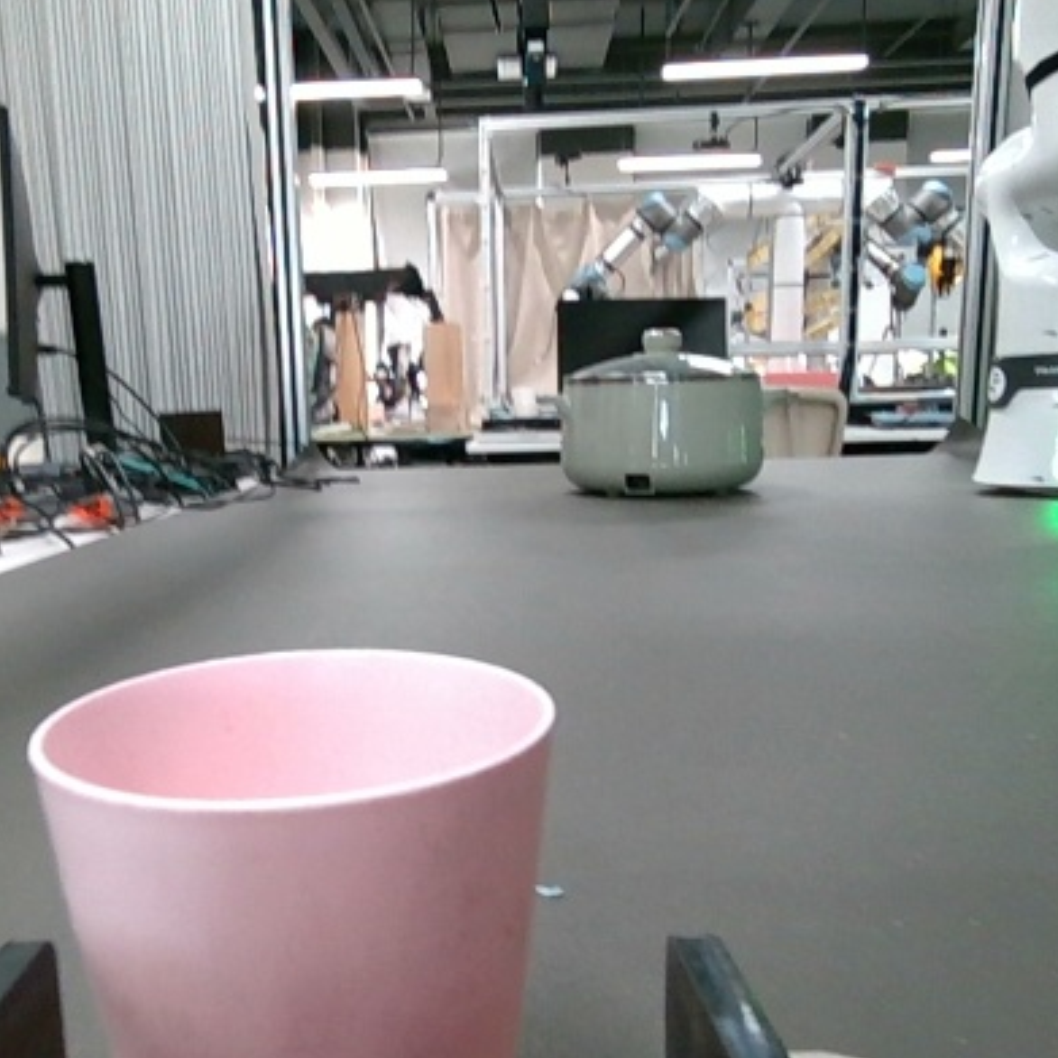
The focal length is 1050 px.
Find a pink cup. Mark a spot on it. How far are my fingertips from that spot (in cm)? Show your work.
Where the fingertips would meet: at (370, 1011), depth ≈ 16.4 cm
Pink cup: at (299, 834), depth ≈ 12.1 cm
Forward = object depth - fingertip depth = 12.1 - 16.4 = -4.3 cm
Right of the fingertips ≈ -0.6 cm
Down from the fingertips ≈ -3.7 cm
Total distance = sqrt(forward^2 + right^2 + down^2) = sqrt((-4.3)^2 + (-0.6)^2 + (-3.7)^2) = 5.7 cm
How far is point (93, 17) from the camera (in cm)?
289.3
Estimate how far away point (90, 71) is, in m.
2.92
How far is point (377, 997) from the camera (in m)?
0.13
